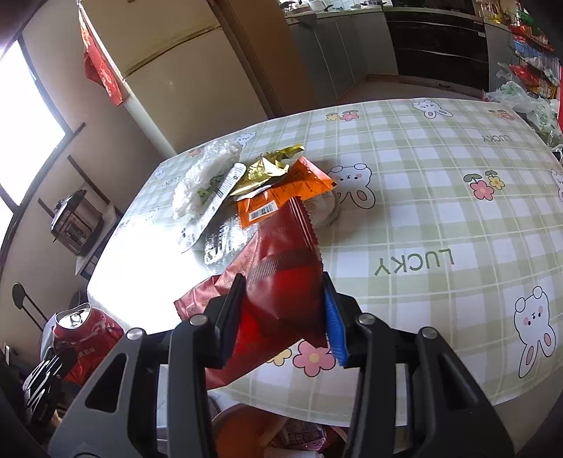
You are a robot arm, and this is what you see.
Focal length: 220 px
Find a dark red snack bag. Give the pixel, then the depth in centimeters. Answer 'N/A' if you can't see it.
<282, 282>, 10.3 cm

